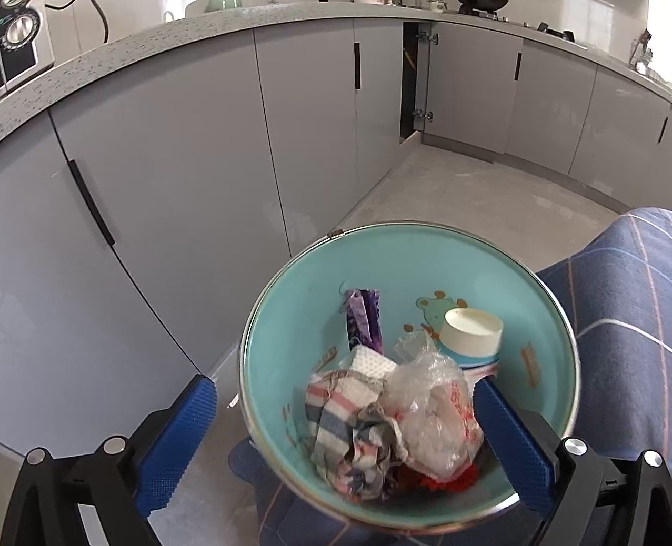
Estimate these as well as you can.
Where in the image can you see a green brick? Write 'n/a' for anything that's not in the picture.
n/a
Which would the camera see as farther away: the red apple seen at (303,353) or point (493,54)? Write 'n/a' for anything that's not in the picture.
n/a
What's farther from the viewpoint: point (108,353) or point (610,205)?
Point (610,205)
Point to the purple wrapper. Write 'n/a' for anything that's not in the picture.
(364,319)
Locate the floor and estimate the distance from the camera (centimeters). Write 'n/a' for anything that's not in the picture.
(474,190), 138.7 cm
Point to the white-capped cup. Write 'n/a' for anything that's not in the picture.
(472,335)
